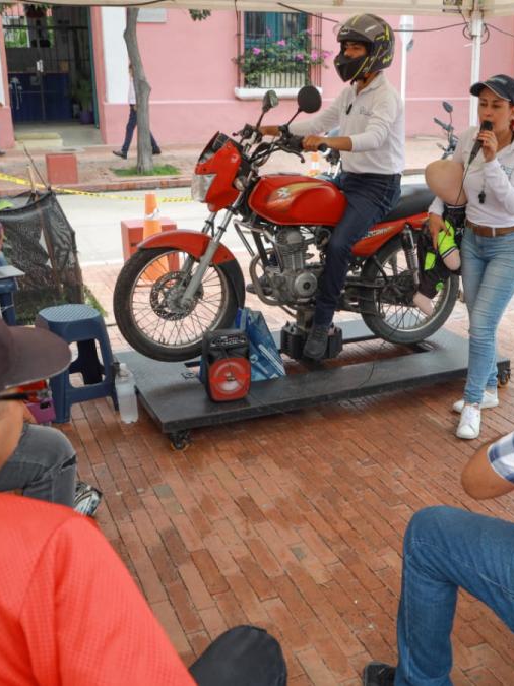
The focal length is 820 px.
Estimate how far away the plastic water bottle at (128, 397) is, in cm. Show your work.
Endpoints: (122, 362), (130, 424)
Physical size ≈ 33.9 cm
Size in the image = √((130 − 122)² + (424 − 362)²) = 63 px
Depth = focal length × physical size / size in the image = 820 × 33.9 / 63 = 441.2 cm
